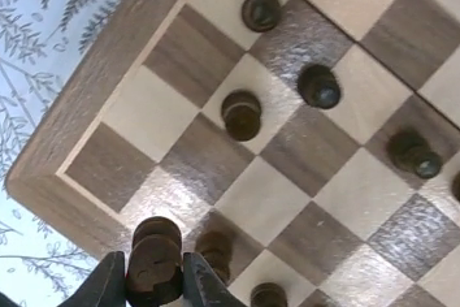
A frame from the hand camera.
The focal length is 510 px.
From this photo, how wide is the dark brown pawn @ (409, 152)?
0.013 meters
